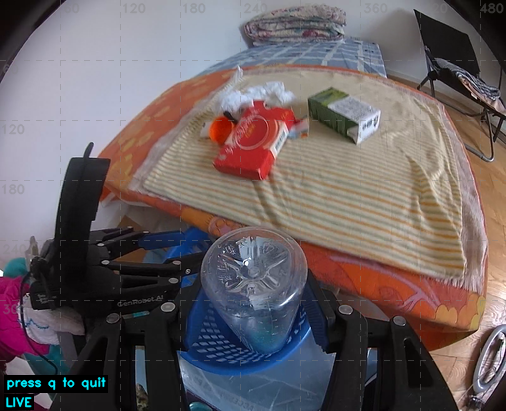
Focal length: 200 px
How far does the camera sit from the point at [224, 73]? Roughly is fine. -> 63 centimeters
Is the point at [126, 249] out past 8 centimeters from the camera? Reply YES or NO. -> YES
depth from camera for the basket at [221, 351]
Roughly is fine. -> 27 centimeters
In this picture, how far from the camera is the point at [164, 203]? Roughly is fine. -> 29 centimeters
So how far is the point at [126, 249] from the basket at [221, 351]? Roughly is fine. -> 23 centimeters
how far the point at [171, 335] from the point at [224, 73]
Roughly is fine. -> 87 centimeters
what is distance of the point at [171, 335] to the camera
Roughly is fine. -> 6 centimeters
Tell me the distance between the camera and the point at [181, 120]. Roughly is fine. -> 43 centimeters
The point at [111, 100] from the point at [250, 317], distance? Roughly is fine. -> 99 centimeters
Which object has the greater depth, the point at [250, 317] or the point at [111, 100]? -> the point at [111, 100]
